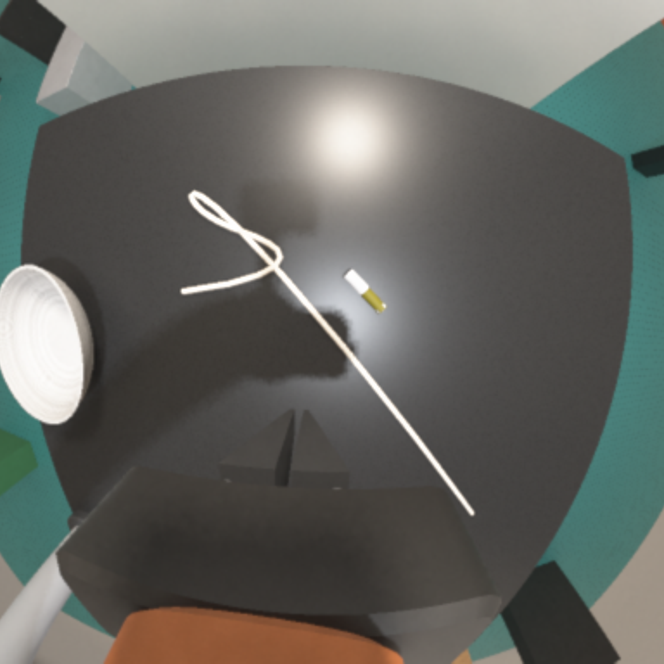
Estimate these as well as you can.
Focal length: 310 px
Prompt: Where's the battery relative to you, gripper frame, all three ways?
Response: 1.9 inches right, 2.7 inches up and 3.8 inches forward

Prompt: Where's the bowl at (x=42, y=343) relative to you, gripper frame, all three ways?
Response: 12.9 inches left, 0.7 inches up and 3.9 inches forward

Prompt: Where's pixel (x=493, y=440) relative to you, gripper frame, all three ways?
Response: 8.2 inches right, 3.5 inches down and 4.3 inches forward

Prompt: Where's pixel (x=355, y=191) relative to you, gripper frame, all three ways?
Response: 1.6 inches right, 6.2 inches up and 4.2 inches forward

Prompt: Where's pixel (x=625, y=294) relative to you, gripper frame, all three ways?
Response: 16.4 inches right, 3.3 inches up and 4.4 inches forward

